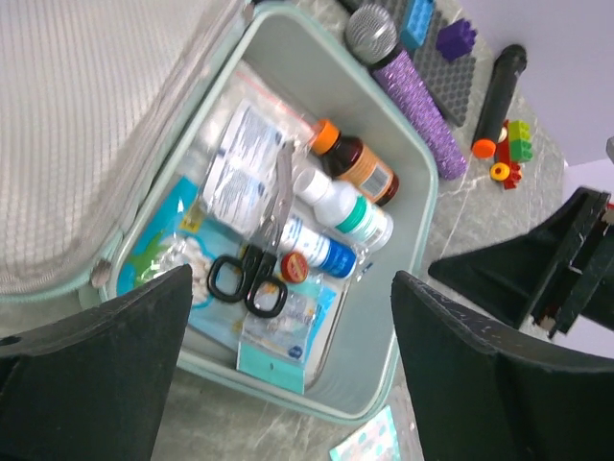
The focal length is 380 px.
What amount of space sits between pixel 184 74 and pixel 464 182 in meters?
0.47

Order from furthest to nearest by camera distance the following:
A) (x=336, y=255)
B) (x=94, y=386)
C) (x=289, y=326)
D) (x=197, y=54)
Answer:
(x=336, y=255), (x=289, y=326), (x=197, y=54), (x=94, y=386)

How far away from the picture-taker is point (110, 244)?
0.17m

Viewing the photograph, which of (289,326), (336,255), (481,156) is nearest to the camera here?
(289,326)

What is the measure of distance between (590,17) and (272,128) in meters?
0.59

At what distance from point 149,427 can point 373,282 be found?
0.870 ft

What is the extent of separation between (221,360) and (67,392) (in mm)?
217

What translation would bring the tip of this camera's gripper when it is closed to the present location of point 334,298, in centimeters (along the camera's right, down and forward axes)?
(3.4, 4.5, 21.4)

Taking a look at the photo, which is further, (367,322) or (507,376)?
(367,322)

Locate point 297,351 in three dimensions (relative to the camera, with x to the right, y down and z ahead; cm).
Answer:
(-0.6, 9.6, 30.7)

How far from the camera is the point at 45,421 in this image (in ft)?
0.22

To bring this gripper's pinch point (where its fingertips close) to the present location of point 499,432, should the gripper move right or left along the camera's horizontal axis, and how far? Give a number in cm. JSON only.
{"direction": "right", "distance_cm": 4.1}

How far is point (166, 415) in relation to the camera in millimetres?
267

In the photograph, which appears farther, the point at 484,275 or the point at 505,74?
the point at 505,74

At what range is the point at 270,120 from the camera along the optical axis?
11.92 inches

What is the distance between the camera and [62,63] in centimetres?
18.2

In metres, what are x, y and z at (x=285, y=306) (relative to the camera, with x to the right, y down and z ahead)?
(-0.016, 0.058, 0.295)

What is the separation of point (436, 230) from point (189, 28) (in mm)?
395

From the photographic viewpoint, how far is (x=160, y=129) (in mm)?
190

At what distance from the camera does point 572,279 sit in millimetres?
241

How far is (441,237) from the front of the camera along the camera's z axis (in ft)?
1.67

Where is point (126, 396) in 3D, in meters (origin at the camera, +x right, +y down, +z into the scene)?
(-0.046, 0.042, 0.096)

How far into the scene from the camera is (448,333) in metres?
0.09

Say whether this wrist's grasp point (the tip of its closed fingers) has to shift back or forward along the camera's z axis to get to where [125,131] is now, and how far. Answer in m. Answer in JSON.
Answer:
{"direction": "forward", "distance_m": 0.034}

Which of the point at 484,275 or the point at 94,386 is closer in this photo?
the point at 94,386

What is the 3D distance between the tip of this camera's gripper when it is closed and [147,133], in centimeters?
10.4

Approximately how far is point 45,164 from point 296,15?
0.20 m
